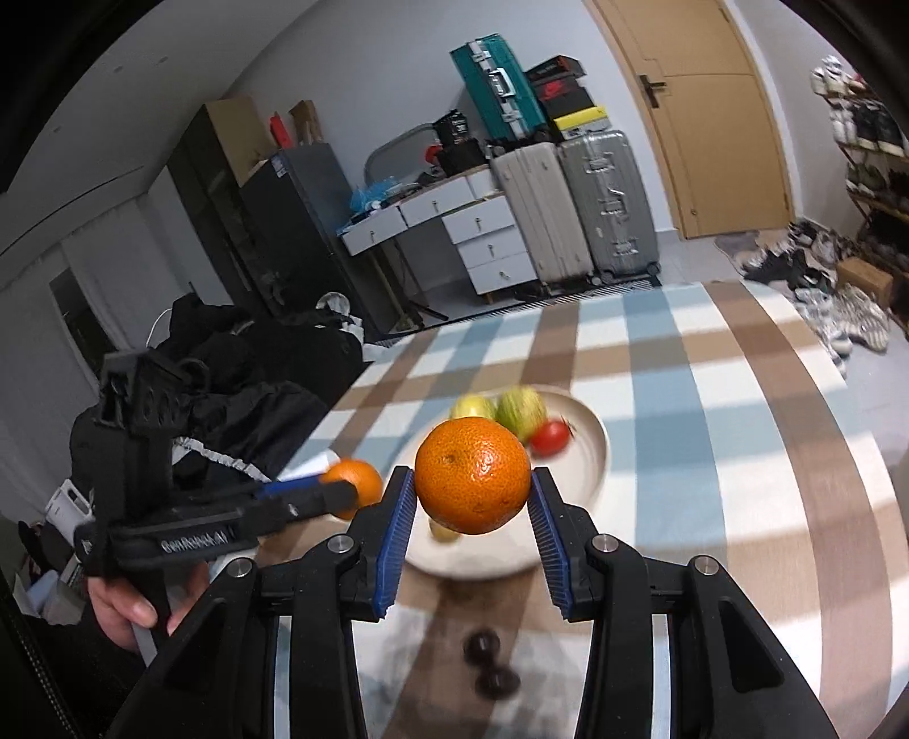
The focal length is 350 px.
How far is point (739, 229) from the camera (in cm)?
153.3
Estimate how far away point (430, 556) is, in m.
0.245
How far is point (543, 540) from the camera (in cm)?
9.7
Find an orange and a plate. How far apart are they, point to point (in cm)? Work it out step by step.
Orange: at (471, 468), depth ~ 11.1 cm
Plate: at (579, 468), depth ~ 26.6 cm
Gap across the image ~ 9.3 cm
Depth gap = 26.6 - 11.1 = 15.5 cm
Straight-line distance = sqrt(gap across the image**2 + depth gap**2) = sqrt(9.3**2 + 15.5**2) = 18.1 cm
